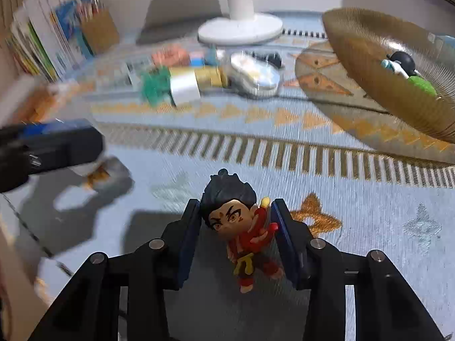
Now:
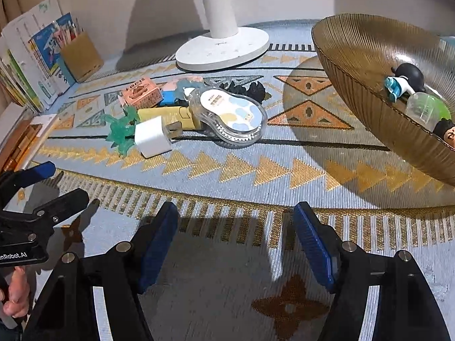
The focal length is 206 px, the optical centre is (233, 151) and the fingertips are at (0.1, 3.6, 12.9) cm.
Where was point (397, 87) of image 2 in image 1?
[391, 69]
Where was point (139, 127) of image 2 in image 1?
[173, 80]
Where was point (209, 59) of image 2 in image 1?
[230, 36]
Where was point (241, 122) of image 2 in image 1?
[264, 79]
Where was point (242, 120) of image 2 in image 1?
[265, 78]
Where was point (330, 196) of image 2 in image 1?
[335, 137]
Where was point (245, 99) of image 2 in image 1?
[267, 63]
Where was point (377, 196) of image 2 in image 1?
[374, 142]
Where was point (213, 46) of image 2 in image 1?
[233, 26]
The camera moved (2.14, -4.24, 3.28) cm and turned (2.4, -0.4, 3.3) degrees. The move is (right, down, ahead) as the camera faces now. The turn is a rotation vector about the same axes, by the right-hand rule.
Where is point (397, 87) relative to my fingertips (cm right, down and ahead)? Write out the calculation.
Same point in image 1: (391, 69)
Lens distortion: too large to triangulate
Estimated depth ≈ 16.3 cm
Right of the camera ≈ 17.7 cm
Down from the camera ≈ -7.0 cm
From the fingertips = (right, down, depth) − fingertips = (17.7, -7.0, 16.3) − (0.1, 3.6, 12.9) = (17.6, -10.6, 3.4) cm
Is that point where the fingertips would close? no
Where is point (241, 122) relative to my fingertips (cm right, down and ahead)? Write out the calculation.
Same point in image 1: (264, 79)
Lens distortion: too large to triangulate
Estimated depth ≈ 16.5 cm
Right of the camera = (x − centre x) × depth ÷ focal length = (241 − 233) × 16.5 ÷ 206 = 0.6 cm
Down from the camera = (y − centre y) × depth ÷ focal length = (122 − 151) × 16.5 ÷ 206 = -2.3 cm
From the fingertips = (right, down, depth) − fingertips = (0.6, -2.3, 16.5) − (0.1, 3.6, 12.9) = (0.5, -5.9, 3.6) cm
Is that point where the fingertips would close? no
